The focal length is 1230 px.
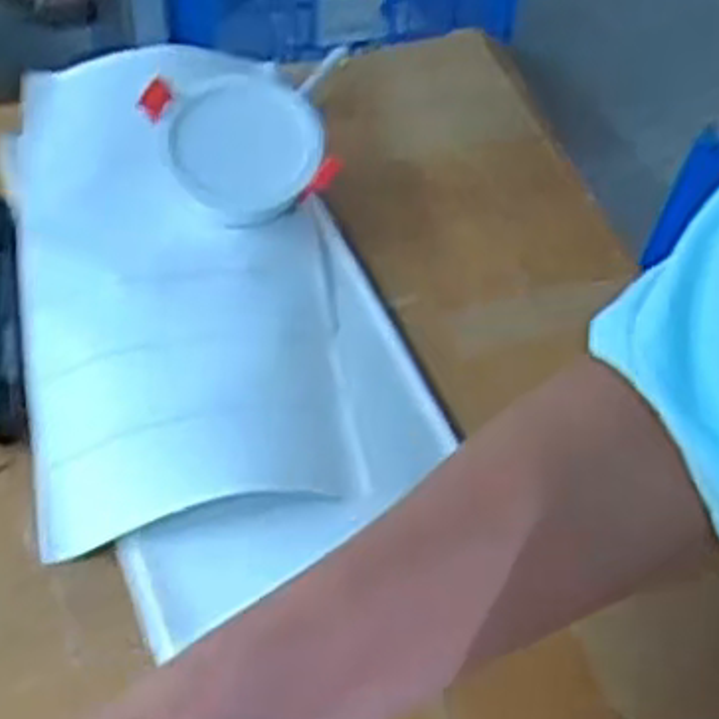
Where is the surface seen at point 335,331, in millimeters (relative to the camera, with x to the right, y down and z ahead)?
(-10, -11, 511)

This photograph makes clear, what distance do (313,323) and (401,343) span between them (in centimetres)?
3.7

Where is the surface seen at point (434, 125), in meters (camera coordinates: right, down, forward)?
(0.037, -0.113, 0.606)

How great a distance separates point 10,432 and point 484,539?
0.222 meters

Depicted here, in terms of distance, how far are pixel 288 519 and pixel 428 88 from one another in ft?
0.914

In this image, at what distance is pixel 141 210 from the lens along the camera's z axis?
0.544 meters

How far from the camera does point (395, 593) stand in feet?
1.068

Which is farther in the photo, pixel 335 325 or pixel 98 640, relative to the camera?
pixel 335 325

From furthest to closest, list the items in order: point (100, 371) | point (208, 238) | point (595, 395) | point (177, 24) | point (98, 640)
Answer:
point (177, 24) > point (208, 238) > point (100, 371) > point (98, 640) > point (595, 395)

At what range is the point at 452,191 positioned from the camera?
0.577 m

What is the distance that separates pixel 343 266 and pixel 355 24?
1250 mm

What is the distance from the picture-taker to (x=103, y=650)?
41.4cm

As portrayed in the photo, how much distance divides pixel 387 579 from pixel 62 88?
1.267ft

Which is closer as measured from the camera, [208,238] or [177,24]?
[208,238]

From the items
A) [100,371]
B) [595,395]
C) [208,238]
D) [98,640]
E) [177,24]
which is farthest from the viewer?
[177,24]

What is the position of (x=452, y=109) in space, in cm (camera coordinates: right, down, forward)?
(4.6, -12.2, 61.4)

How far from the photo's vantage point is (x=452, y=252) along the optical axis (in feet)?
1.836

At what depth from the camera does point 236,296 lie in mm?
520

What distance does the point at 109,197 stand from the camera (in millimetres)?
553

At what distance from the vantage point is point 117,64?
2.047 feet

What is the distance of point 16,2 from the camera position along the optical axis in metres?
2.013

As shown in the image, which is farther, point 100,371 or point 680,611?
point 100,371

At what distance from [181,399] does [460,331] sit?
5.19 inches
